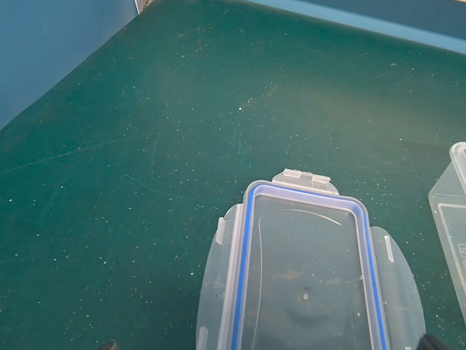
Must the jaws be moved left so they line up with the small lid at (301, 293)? no
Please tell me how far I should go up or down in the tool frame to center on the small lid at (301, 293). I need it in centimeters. 4.2 down
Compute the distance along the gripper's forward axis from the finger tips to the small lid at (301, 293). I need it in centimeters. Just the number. 6.0
